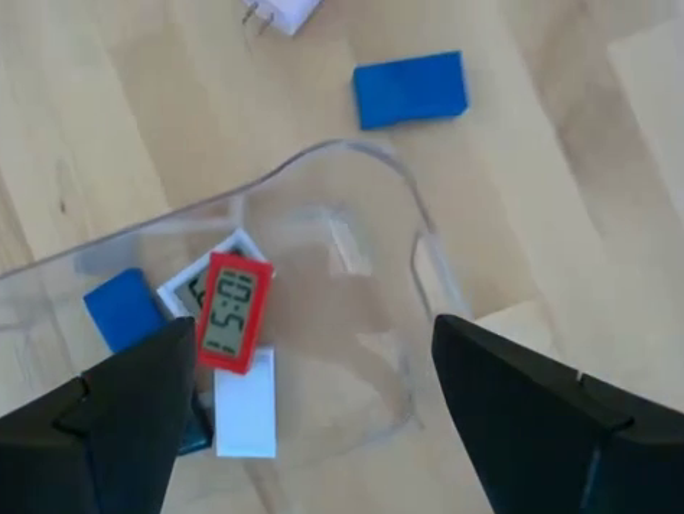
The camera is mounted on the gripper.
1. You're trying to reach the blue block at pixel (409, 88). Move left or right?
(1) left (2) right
(2) right
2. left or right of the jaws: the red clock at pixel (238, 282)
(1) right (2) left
(2) left
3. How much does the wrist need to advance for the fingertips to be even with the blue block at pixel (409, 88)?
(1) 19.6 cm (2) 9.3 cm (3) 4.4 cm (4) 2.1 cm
(1) 19.6 cm
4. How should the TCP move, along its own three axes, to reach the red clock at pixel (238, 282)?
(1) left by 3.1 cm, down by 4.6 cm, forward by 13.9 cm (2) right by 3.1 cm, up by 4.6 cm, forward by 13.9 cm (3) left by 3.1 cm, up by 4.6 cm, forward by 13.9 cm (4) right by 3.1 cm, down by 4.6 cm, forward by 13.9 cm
(1) left by 3.1 cm, down by 4.6 cm, forward by 13.9 cm
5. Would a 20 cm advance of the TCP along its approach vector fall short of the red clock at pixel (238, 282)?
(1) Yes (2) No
(2) No
